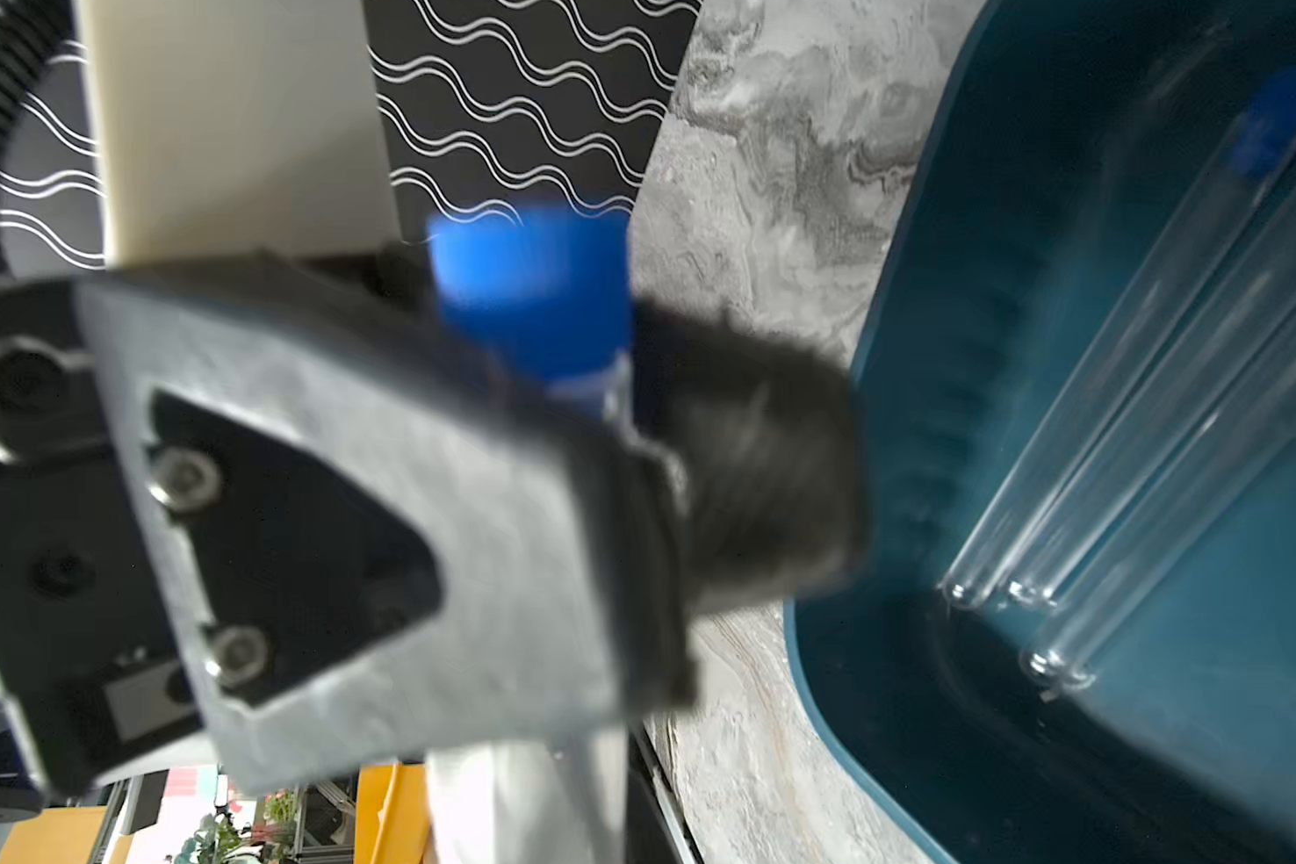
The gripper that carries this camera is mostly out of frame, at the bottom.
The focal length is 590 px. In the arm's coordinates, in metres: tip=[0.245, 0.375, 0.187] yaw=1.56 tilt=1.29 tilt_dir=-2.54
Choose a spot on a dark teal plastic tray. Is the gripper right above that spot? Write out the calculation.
Dark teal plastic tray: at (1263, 826)
Going straight down, the gripper lands at: (1135, 802)
Error right in the picture: about 0.024 m
Error up in the picture: about -0.005 m
Picture right, in the arm's axes = (cos(yaw), sin(yaw)) = (cos(1.56), sin(1.56)) = (0.011, 1.000)
Picture up, in the arm's axes = (-sin(yaw), cos(yaw)) = (-1.000, 0.011)
Move = error right * picture right + error up * picture up = 0.024 * (0.011, 1.000) + (-0.005) * (-1.000, 0.011) = (0.005, 0.024) m
New position = tip + move = (0.245, 0.375) + (0.005, 0.024) = (0.250, 0.399) m
Distance to move = sqrt(0.005^2 + 0.024^2) = 0.025 m
Lined up (within 0.02 m)? 0.025 >= 0.02, so no
